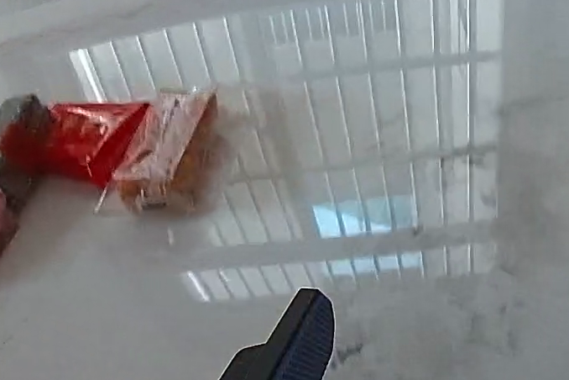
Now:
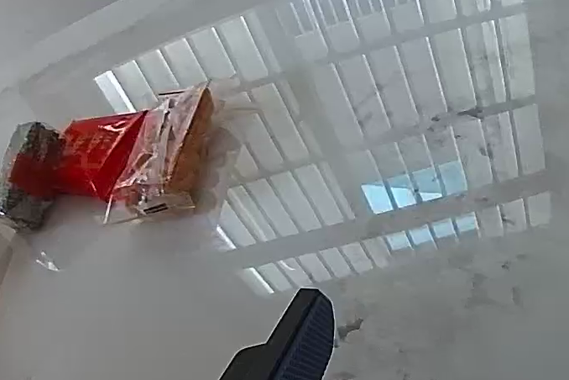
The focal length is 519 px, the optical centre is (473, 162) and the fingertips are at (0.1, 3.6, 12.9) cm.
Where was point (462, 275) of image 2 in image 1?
[461, 314]
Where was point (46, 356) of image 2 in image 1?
[22, 335]
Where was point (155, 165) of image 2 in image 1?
[157, 162]
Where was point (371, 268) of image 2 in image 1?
[368, 292]
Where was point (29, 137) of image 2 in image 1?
[22, 109]
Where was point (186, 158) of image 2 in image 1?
[189, 161]
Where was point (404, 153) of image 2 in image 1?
[394, 180]
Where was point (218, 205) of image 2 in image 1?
[216, 209]
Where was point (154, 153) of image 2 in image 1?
[156, 150]
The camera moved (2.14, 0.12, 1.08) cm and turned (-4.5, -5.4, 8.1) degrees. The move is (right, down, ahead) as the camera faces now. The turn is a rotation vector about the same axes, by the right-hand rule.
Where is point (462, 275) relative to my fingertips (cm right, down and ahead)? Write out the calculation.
Match in image 1: (461, 314)
Lens distortion: small
Corrected for the turn = (461, 314) rotated by (4.5, 5.4, -8.1) degrees = (528, 268)
Parallax in x = 528 - 462 = 66 px
Pixels from centre = 528 - 473 = 55 px
Depth = (focal length · move right - pixels from centre · move ahead) / parallax = (519 · 2.14 - 55 · 1.08) / 66 = (1110.66 - 59.4) / 66 = 1051.26 / 66 = 15.9 cm
Right of the camera = (x - centre x) · depth / focal length = (462 - 473) · 15.9 / 519 = -0.3 cm
Down from the camera = (y - centre y) · depth / focal length = (275 - 162) · 15.9 / 519 = 3.5 cm
Offset = (right, down, depth) - fingertips = (-0.3, 3.5, 15.9) - (0.1, 3.6, 12.9) = (-0.4, -0.1, 3.0) cm
Is that point where the fingertips would close? no
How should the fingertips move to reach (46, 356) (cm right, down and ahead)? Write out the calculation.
Match in image 1: (22, 335)
Lens distortion: too large to triangulate
Estimated depth ≈ 15.6 cm
Right of the camera ≈ -18.6 cm
Down from the camera ≈ 8.4 cm
Offset = (right, down, depth) - fingertips = (-18.6, 8.4, 15.6) - (0.1, 3.6, 12.9) = (-18.7, 4.8, 2.7) cm
Is that point where the fingertips would close? no
